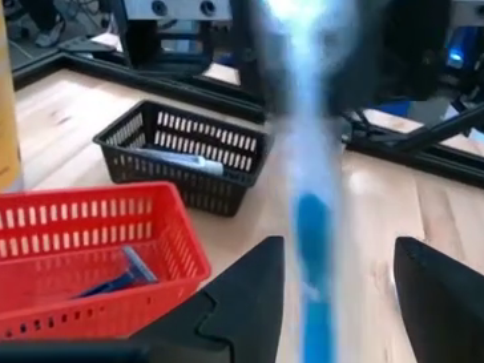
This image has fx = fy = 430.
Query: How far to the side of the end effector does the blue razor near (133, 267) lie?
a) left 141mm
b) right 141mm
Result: a) left 141mm
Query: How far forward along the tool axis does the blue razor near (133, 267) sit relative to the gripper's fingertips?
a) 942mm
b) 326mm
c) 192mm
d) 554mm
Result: c) 192mm
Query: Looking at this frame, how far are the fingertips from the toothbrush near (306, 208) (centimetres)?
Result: 1.8cm
